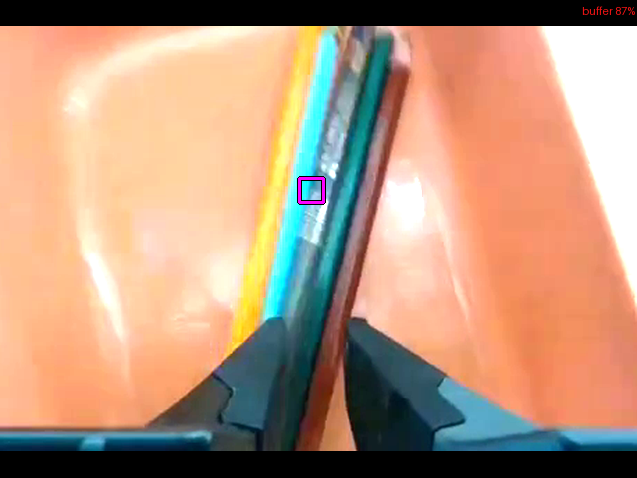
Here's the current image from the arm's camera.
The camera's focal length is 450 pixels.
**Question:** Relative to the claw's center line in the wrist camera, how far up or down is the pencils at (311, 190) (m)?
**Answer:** 0.032 meters up.

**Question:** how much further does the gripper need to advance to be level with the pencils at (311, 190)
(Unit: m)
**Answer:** 0.027 meters.

